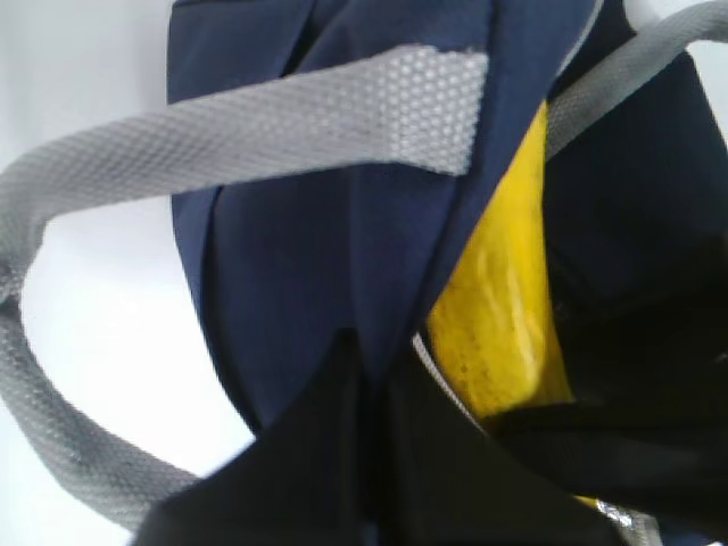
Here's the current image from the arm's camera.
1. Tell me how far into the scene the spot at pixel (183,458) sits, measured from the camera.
approximately 0.284 m
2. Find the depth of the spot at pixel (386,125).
approximately 0.100 m
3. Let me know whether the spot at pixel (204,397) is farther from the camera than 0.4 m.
no
